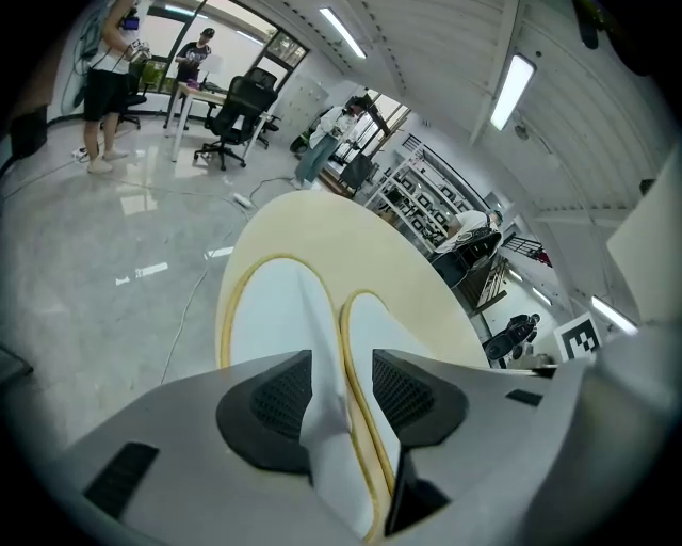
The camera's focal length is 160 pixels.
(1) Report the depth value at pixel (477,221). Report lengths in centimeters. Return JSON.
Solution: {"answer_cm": 118}
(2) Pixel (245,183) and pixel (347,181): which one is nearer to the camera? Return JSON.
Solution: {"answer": "pixel (245,183)"}
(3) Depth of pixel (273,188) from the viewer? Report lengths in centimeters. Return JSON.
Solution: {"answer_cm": 189}
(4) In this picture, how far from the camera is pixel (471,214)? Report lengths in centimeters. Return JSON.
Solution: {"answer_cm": 125}
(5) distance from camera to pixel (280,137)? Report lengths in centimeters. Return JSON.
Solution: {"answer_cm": 323}
